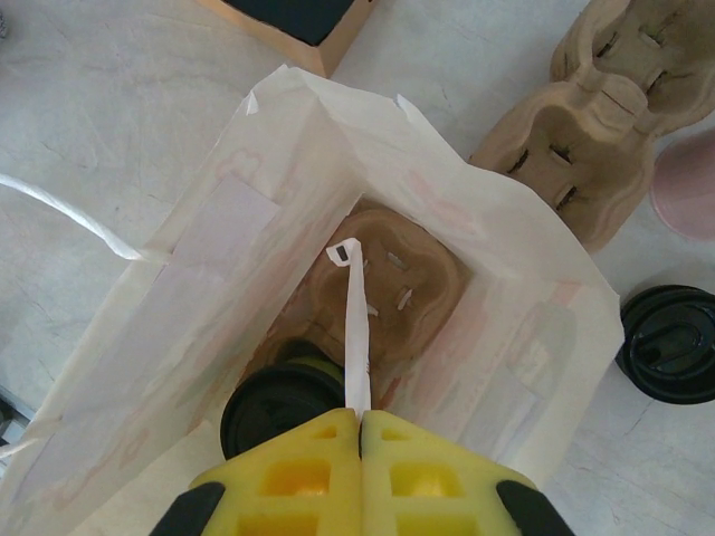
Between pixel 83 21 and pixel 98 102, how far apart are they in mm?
75

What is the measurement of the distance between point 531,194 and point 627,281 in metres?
0.321

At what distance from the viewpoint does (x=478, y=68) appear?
378mm

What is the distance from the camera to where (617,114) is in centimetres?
28.8

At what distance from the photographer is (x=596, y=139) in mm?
301

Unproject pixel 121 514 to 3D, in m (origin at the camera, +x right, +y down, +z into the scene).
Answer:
(-0.212, 0.224, 0.398)

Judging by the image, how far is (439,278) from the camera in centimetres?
34.3

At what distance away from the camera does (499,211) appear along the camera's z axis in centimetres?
13.2

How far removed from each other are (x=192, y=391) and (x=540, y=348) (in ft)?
0.659

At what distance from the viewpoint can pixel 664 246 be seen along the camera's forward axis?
14.63 inches

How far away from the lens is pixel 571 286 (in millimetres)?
138

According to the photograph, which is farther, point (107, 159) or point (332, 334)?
point (107, 159)

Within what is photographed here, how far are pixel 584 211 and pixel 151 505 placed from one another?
443 millimetres

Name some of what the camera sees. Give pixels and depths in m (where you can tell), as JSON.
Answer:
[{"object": "paper bag", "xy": [146, 336], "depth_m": 0.152}, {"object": "brown cardboard carrier", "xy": [419, 262], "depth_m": 0.354}, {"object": "white handle strip", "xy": [355, 324]}, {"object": "takeout coffee", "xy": [277, 412], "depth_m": 0.265}]

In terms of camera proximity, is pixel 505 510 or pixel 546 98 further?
pixel 546 98

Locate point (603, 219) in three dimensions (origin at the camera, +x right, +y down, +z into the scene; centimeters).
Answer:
(17.0, -3.4, 29.5)

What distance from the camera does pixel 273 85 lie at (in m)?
0.125

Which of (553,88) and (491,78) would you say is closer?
(553,88)
